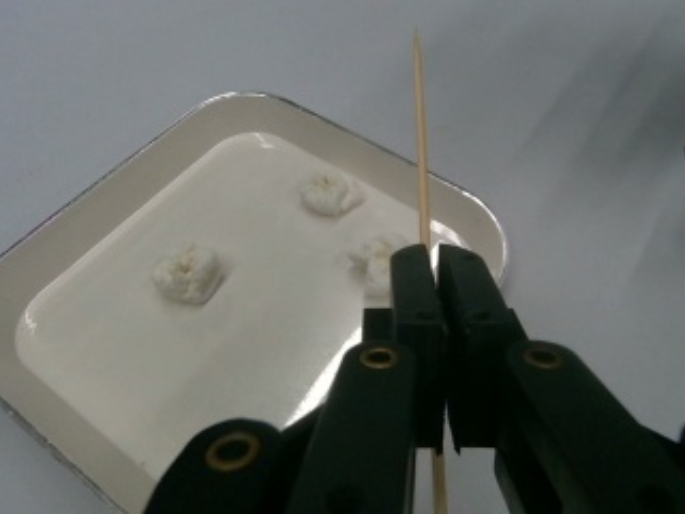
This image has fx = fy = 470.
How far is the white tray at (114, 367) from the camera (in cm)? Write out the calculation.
Actual size ~ 15.3 cm
Edges: (28, 428), (390, 153)
Apparent size = sqrt((390 - 28)**2 + (428 - 153)**2) = 455 px
Depth = focal length * actual size / apparent size = 470 * 15.3 / 455 = 15.8 cm
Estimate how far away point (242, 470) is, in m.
0.054
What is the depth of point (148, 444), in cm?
14.8
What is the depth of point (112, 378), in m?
0.158
